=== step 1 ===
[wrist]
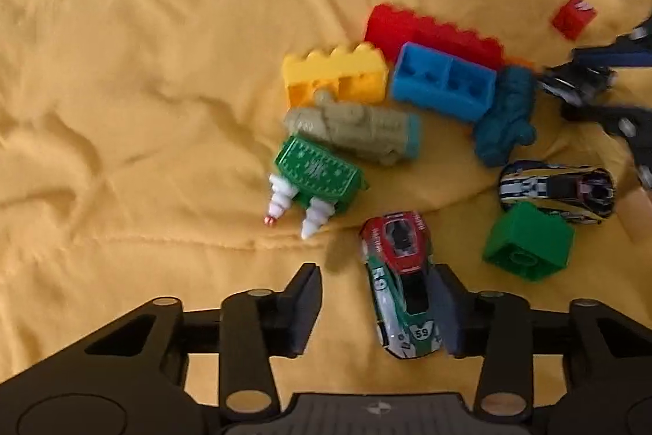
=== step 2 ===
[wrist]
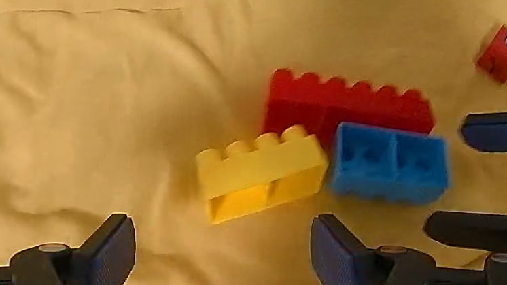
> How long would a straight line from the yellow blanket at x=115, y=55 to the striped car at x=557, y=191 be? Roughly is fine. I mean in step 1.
247mm
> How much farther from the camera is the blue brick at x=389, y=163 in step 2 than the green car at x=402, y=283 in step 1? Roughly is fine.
36mm
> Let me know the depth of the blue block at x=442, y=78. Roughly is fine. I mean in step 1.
209mm
